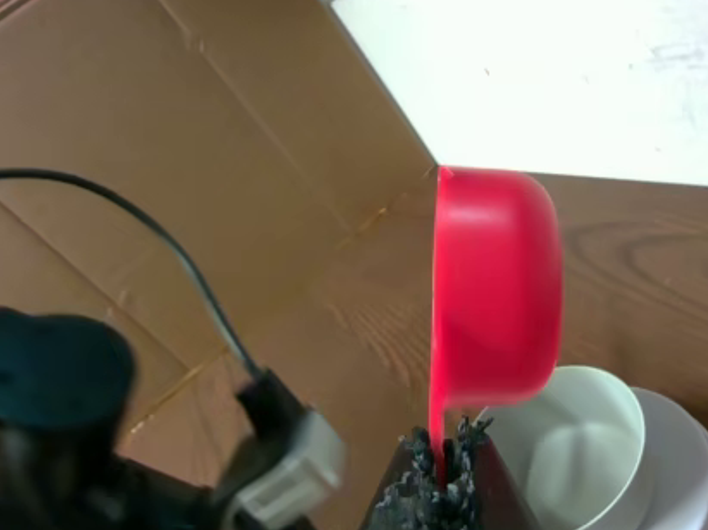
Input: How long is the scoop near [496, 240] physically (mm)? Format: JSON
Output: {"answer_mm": 40}
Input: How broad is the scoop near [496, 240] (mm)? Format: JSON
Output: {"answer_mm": 21}
